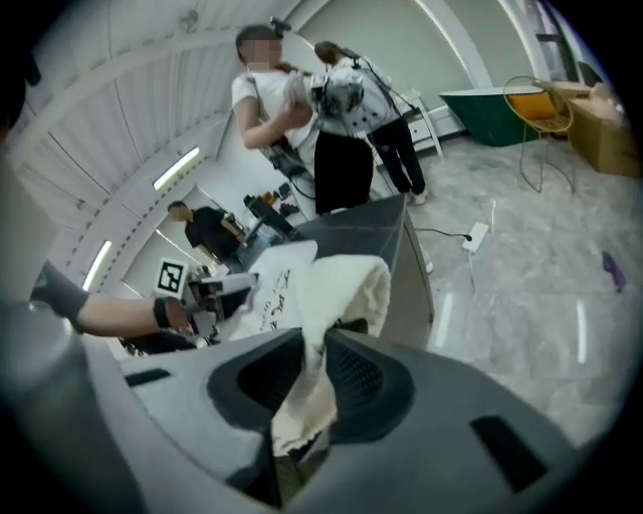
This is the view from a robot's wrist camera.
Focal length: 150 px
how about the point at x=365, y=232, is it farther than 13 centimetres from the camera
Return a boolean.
true

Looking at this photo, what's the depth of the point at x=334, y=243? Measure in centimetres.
33.7 centimetres

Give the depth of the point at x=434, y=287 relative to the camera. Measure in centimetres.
74.2 centimetres

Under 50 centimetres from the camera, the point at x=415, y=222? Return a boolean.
false

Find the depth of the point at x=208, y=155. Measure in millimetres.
3475 millimetres

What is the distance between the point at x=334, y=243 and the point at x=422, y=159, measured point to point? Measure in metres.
2.189 metres

